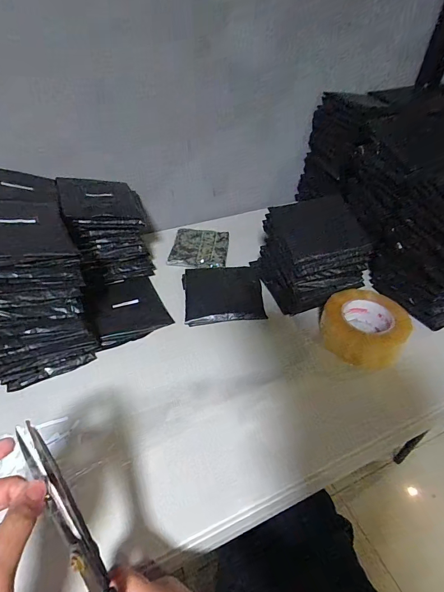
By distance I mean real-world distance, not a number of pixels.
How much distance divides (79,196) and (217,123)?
0.342 m

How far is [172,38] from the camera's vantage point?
631mm

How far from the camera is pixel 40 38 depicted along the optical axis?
560mm

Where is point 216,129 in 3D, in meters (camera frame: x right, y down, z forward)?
(-0.013, -0.363, 0.768)

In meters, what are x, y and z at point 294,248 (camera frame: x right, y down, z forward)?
(0.117, -0.078, 0.573)

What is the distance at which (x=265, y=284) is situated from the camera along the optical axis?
0.677 m

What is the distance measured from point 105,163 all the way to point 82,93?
0.404 feet

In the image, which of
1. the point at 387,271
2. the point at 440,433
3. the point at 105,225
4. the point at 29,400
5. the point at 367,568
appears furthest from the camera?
the point at 440,433

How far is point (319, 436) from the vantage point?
515 mm

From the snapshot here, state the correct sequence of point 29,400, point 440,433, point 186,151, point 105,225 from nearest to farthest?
point 29,400 → point 105,225 → point 186,151 → point 440,433

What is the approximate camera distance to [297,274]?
0.569 meters

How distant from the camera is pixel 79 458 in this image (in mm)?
431

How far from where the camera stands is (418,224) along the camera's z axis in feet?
1.923

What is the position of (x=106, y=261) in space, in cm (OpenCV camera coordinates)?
(-21.0, -6.3, 63.8)

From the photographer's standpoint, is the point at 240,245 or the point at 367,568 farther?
the point at 367,568

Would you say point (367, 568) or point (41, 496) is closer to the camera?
point (41, 496)

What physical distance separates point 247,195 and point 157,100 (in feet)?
1.001

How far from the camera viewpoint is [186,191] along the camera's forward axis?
0.808 metres

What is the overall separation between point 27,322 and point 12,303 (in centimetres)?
3.3

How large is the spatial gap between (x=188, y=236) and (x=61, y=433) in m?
0.467

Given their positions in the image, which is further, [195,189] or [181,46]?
[195,189]

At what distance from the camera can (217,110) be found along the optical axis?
745mm

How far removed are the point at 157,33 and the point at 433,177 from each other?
532mm
